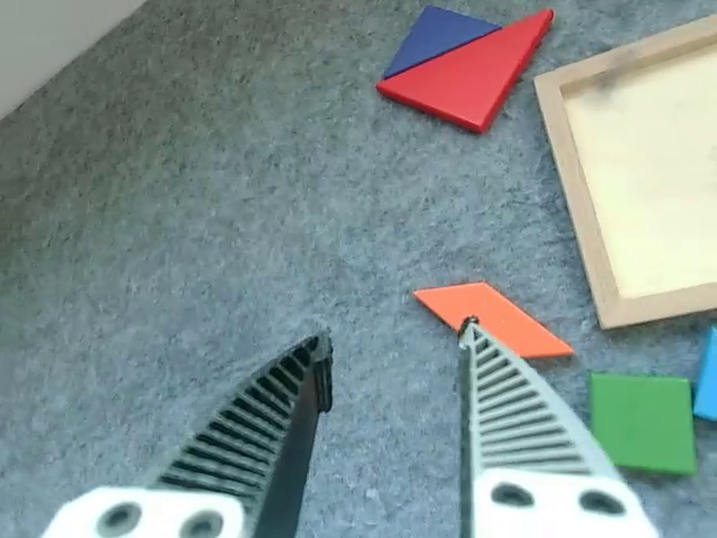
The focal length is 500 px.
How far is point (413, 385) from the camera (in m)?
0.24
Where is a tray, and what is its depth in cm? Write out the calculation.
Location: (571, 192)
Edges: (624, 46), (694, 311)
Apparent size = sqrt((694 - 624)^2 + (311 - 46)^2) = 274 px
Real size ≈ 12.1 cm
Depth = focal length * real size / apparent size = 500 * 12.1 / 274 = 22.1 cm
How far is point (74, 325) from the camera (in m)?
0.34
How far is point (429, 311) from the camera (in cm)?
24.8
